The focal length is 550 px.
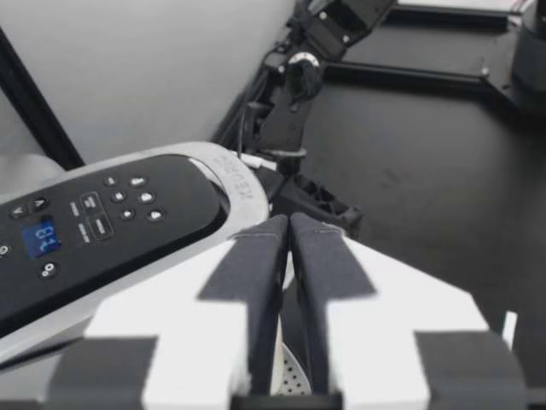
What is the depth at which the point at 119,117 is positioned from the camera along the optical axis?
55.0 cm

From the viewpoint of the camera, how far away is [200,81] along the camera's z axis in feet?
2.186

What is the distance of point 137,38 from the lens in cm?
55.1

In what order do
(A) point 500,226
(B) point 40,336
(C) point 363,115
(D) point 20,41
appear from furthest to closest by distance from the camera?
(C) point 363,115
(A) point 500,226
(D) point 20,41
(B) point 40,336

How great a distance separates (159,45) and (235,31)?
0.154 m

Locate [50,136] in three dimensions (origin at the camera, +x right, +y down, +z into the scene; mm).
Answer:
(-204, -56, 465)

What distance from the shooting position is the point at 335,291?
72 mm

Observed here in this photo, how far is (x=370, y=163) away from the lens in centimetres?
66.8

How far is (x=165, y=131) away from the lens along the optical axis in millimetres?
624

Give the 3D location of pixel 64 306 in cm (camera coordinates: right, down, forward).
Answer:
(-10.8, 5.0, 26.2)

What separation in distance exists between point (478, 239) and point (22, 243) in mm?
450

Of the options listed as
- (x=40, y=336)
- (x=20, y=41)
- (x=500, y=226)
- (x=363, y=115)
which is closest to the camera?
(x=40, y=336)

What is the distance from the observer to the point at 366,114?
72.2cm

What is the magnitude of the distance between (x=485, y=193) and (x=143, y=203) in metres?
0.436

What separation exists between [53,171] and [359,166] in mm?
391

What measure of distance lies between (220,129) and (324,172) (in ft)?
0.507

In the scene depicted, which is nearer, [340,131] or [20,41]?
[20,41]

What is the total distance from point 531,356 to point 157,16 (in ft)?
1.625

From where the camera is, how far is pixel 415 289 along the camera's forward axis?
0.073 meters

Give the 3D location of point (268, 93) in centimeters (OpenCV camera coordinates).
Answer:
(-3.0, -15.3, 77.0)

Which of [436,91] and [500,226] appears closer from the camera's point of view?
[500,226]

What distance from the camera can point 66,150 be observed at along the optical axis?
484 mm

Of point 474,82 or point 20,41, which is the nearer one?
point 20,41
